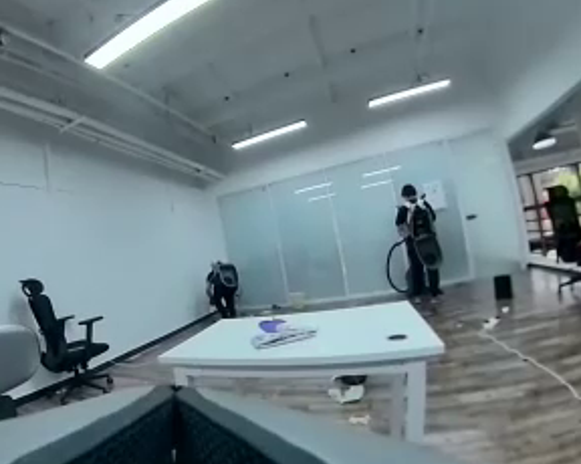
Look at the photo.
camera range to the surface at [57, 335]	184 centimetres.
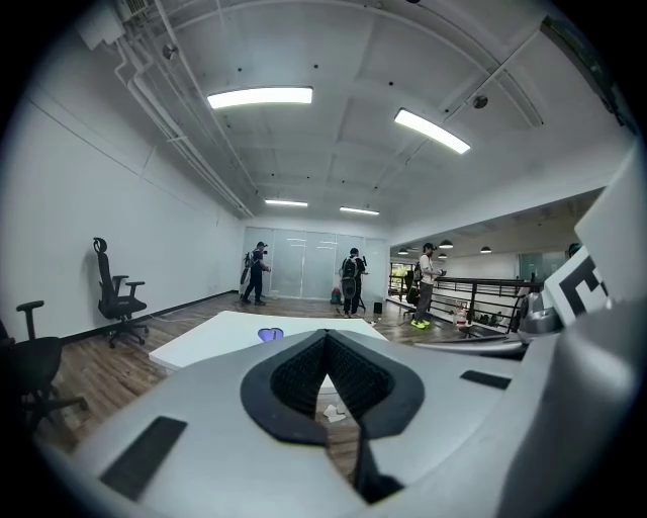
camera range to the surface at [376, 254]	518 centimetres.
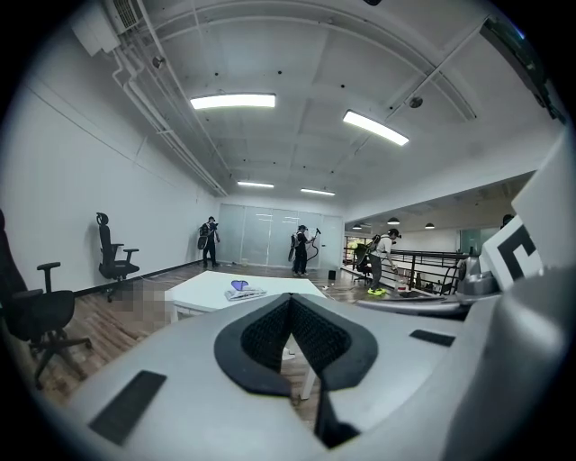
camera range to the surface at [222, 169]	426 centimetres.
